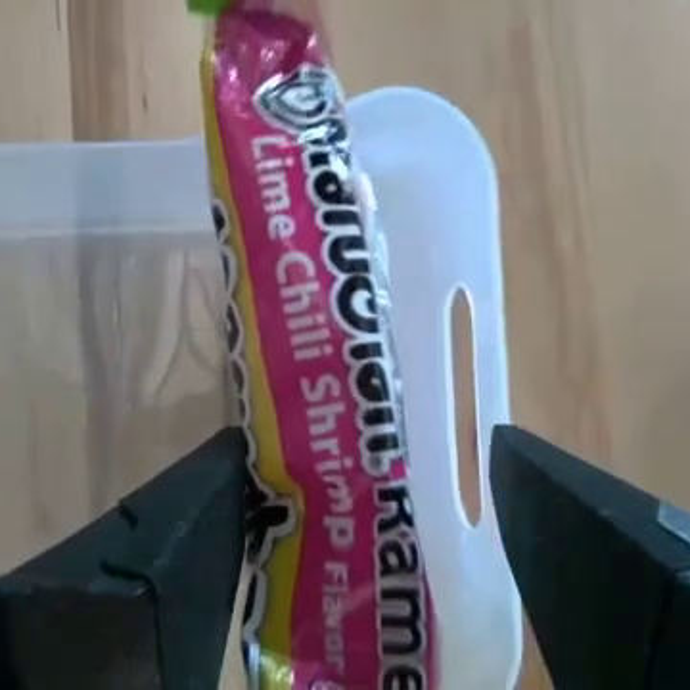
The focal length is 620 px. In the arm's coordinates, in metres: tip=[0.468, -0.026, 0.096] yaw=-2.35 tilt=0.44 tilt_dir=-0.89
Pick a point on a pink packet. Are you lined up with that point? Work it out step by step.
Pink packet: at (298, 365)
Where the gripper would land: (380, 450)
Gap right in the picture ≈ -0.015 m
Gap up in the picture ≈ 0.015 m
Picture right, in the arm's axes = (cos(yaw), sin(yaw)) = (cos(-2.35), sin(-2.35)) = (-0.703, -0.711)
Picture up, in the arm's axes = (-sin(yaw), cos(yaw)) = (0.711, -0.703)
Move = gap right × picture right + gap up × picture up = -0.015 × (-0.703, -0.711) + 0.015 × (0.711, -0.703) = (0.021, 0.000) m
Target = tip + move = (0.468, -0.026) + (0.021, 0.000) = (0.489, -0.026) m
Distance to move = √(0.021² + 0.000²) = 0.021 m
Lined up (within 0.02 m)? 0.021 ≥ 0.02, so no
